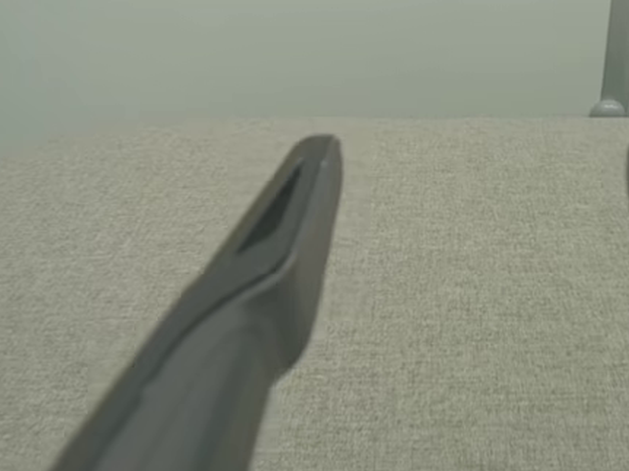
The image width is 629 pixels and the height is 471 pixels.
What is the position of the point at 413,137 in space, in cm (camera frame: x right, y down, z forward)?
(6.1, -5.9, 43.2)

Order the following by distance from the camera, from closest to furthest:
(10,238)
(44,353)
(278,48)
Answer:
(44,353)
(10,238)
(278,48)

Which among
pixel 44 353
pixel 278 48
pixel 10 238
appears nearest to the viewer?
pixel 44 353

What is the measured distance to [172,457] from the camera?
0.230ft

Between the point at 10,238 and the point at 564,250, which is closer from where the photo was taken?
the point at 564,250

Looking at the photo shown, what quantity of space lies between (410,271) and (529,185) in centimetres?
9.4

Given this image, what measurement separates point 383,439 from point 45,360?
141 mm

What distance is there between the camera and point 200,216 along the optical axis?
38.2 cm

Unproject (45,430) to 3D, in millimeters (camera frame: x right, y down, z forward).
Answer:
(-91, 67, 285)

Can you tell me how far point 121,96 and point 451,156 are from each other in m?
0.52

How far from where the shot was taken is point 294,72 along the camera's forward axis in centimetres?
76.8

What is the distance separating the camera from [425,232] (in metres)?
0.34

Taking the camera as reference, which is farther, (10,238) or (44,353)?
(10,238)

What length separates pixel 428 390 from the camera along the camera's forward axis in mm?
268

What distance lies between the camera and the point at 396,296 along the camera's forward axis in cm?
31.0

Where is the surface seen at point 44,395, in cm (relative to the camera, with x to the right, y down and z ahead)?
(-9.7, 5.8, 30.0)

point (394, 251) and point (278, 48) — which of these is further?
point (278, 48)

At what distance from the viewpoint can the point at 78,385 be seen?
0.30m

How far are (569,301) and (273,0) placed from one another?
20.84 inches

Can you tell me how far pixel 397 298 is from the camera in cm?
31.0

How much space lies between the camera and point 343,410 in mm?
268

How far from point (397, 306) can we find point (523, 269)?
59 mm

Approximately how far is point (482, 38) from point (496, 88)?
0.06 metres
